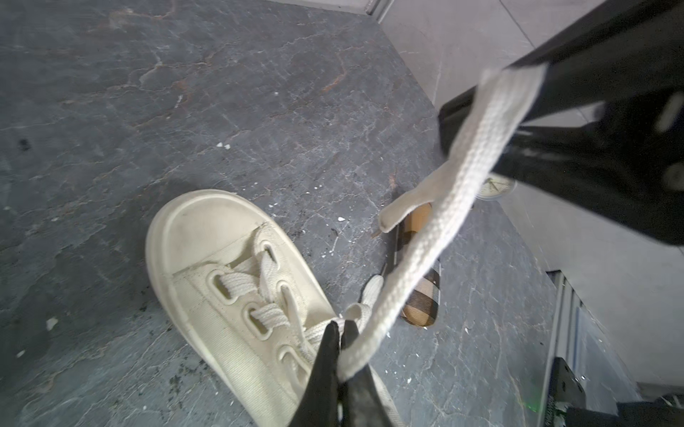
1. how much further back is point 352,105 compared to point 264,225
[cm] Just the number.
19.5
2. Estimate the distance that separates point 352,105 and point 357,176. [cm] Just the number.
12.6
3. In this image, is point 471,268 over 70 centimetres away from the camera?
No
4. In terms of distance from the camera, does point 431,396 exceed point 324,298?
Yes
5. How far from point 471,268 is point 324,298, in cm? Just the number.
29.5
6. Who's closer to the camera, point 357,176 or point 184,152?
point 184,152
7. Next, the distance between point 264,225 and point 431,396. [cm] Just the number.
25.2
